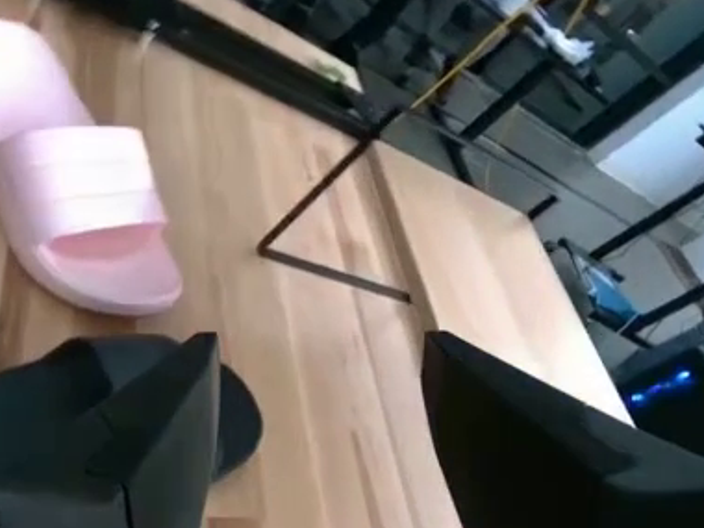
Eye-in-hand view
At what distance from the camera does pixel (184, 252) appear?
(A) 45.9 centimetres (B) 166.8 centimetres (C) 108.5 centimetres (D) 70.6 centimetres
(A)
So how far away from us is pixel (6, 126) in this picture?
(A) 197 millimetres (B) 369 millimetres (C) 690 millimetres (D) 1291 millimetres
(B)
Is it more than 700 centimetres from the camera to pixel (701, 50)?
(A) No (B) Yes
(A)
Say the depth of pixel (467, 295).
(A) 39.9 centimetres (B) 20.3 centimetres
(A)
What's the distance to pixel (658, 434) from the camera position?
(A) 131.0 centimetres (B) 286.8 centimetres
(B)
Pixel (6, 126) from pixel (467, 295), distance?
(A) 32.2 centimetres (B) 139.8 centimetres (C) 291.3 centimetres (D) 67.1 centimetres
(A)
